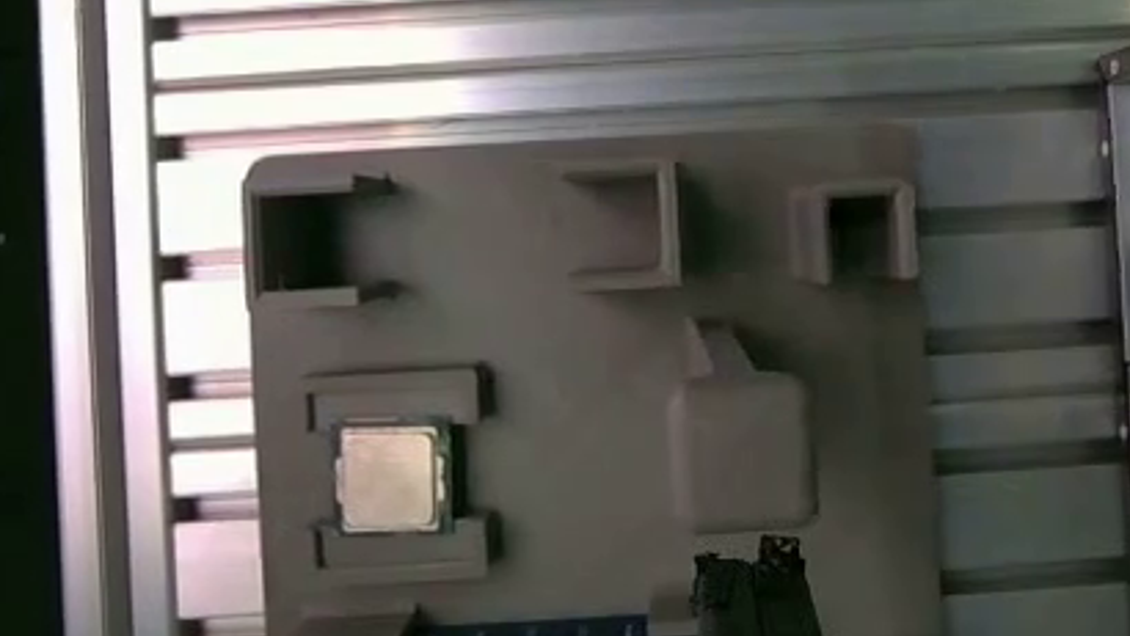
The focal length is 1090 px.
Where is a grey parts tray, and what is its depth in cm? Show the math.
Location: (558, 370)
Endpoints: (260, 463), (928, 422)
Span in the image = √((928 - 260)² + (463 - 422)²) = 669 px
Real span ≈ 21.8 cm
Depth = focal length · real span / span in the image = 1090 · 21.8 / 669 = 35.5 cm
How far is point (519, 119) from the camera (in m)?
0.364
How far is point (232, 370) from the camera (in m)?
0.362
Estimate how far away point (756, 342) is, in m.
0.356
